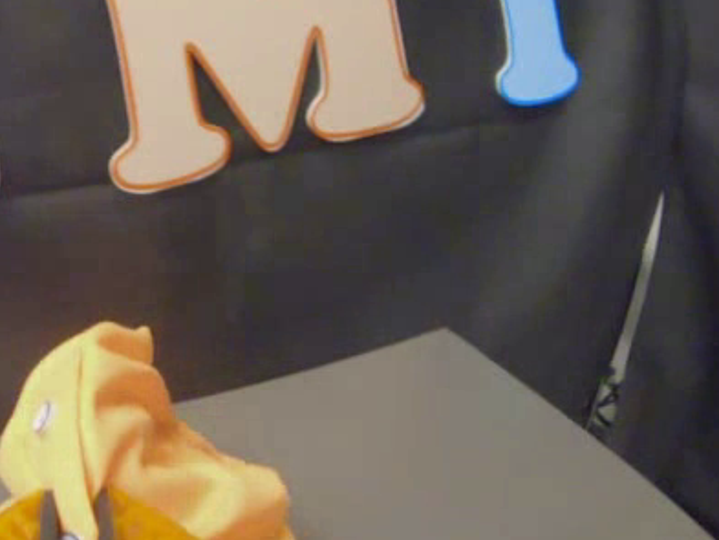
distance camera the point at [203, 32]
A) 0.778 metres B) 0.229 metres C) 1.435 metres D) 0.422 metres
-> D) 0.422 metres
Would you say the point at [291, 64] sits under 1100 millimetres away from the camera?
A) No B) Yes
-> B) Yes
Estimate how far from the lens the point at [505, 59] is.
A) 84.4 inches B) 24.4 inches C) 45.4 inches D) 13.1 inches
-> B) 24.4 inches
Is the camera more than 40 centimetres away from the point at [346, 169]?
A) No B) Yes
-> B) Yes
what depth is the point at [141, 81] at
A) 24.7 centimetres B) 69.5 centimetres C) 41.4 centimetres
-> C) 41.4 centimetres
